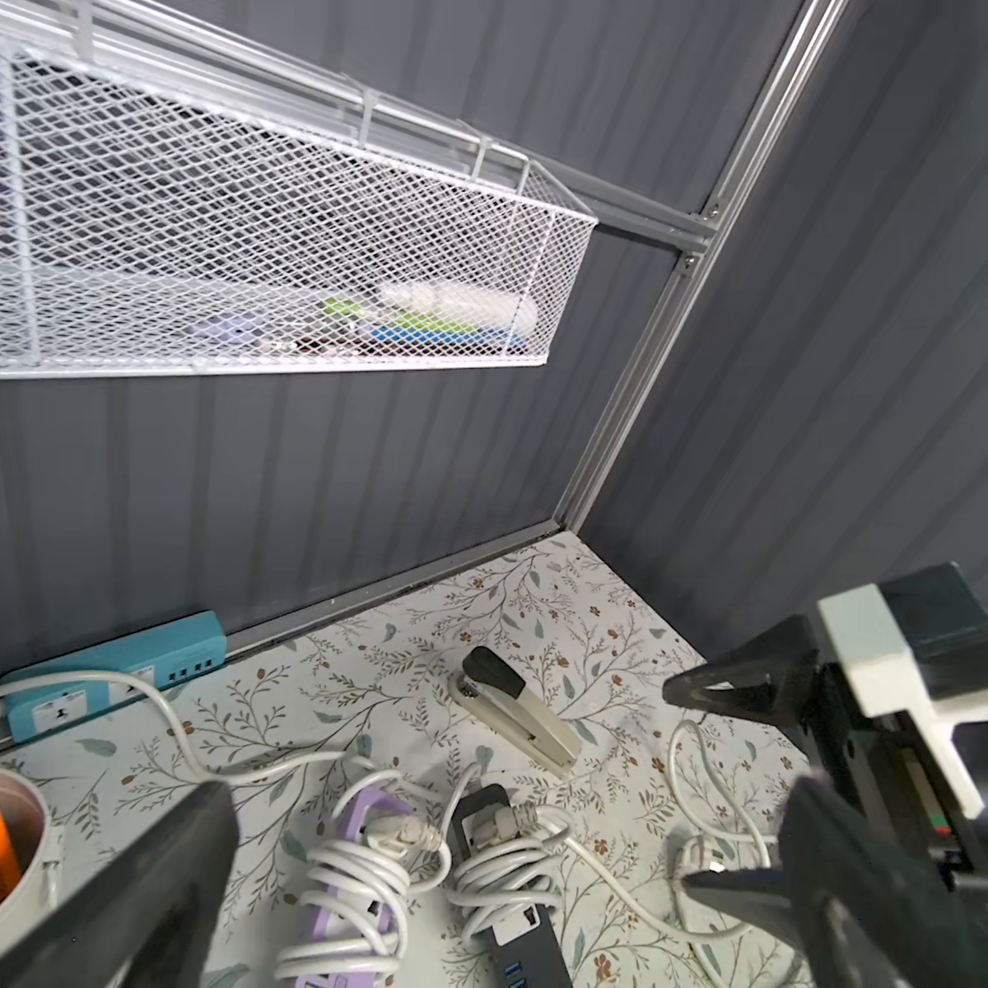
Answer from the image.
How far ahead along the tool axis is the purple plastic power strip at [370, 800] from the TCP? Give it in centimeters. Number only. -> 21.6
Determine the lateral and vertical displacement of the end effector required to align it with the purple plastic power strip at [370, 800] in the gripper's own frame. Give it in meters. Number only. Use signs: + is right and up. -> [-0.102, -0.299]
